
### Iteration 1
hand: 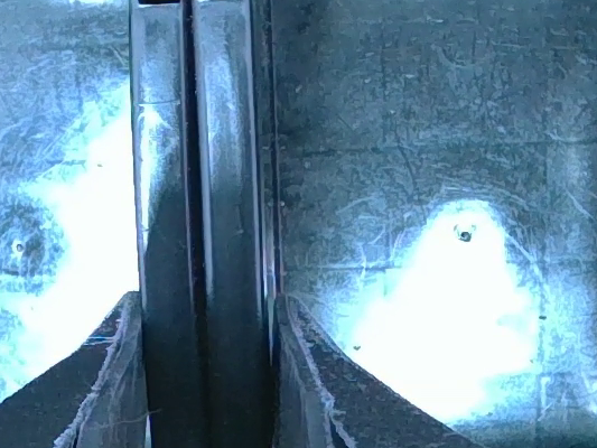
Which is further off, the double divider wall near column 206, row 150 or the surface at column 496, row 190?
The surface at column 496, row 190

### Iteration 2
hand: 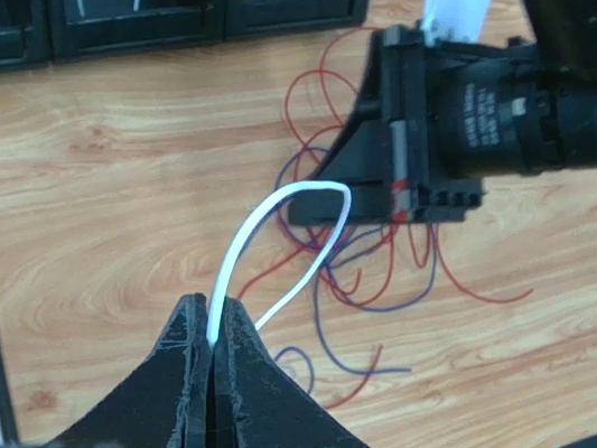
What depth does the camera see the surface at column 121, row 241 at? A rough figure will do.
Approximately 45 centimetres
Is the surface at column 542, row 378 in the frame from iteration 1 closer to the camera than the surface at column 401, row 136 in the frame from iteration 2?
Yes
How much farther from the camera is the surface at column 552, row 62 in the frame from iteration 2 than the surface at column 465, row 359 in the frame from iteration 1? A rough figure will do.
10 centimetres
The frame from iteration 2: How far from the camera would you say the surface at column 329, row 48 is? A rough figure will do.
Approximately 57 centimetres
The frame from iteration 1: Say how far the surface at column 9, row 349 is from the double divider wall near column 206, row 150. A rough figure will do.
Approximately 12 centimetres
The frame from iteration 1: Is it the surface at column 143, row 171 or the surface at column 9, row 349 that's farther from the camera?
The surface at column 9, row 349
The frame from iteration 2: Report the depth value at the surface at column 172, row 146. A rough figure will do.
Approximately 49 centimetres
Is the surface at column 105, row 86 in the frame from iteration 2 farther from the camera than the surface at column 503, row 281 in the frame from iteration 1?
Yes
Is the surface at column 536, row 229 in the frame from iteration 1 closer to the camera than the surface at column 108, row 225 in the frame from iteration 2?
Yes
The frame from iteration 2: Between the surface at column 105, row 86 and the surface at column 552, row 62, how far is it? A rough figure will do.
Approximately 30 centimetres
